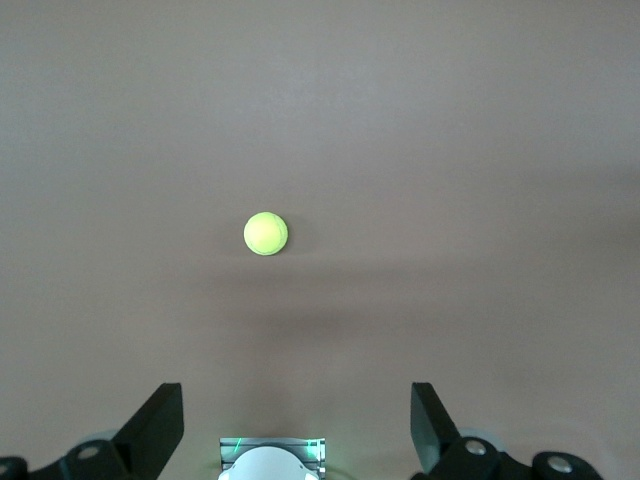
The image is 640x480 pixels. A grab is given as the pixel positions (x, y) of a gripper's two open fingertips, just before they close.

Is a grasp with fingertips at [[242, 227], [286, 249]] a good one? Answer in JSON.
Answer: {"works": true}

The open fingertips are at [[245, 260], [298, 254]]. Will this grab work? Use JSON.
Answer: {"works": false, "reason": "slips"}

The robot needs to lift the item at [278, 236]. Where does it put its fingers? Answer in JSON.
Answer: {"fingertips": [[246, 214], [287, 250]]}

